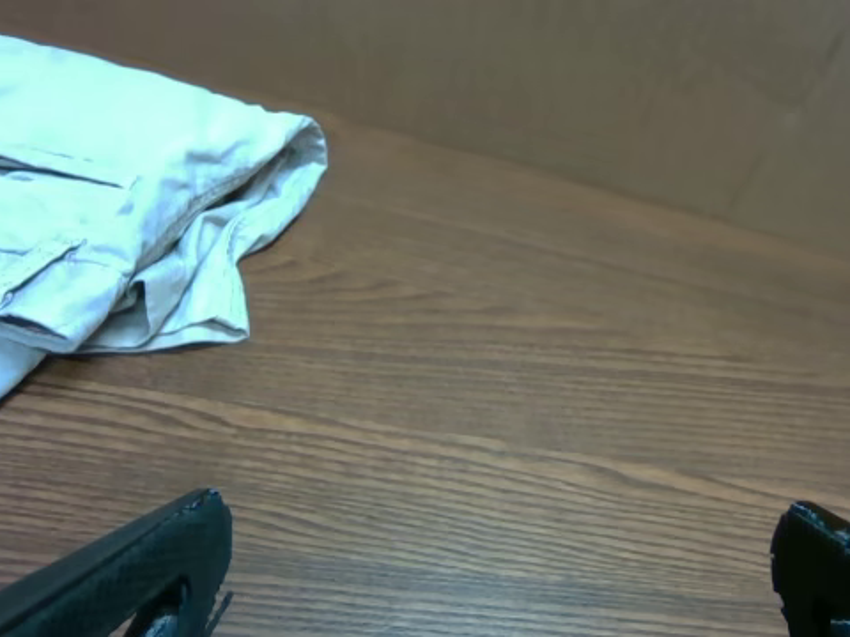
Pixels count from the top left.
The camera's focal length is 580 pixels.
### the beige shorts seen at x=82, y=232 less than 540 mm from the end effector fingertips
yes

